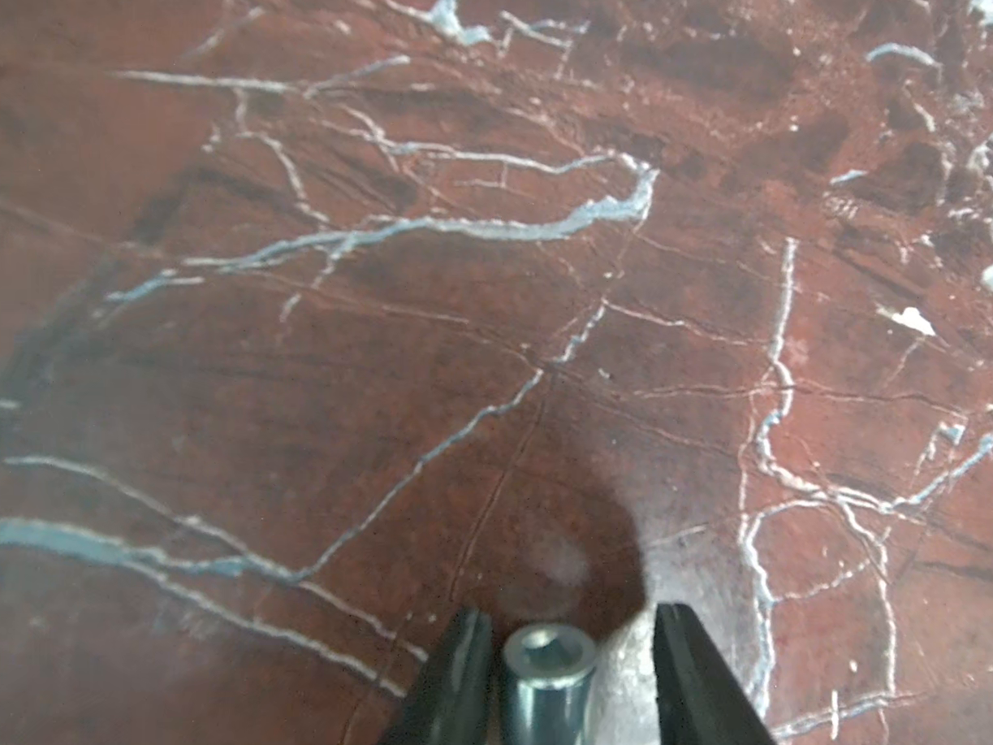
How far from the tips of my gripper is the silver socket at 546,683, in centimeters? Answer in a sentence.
Measured from the fingertips, the silver socket at 546,683 is 1 cm away.
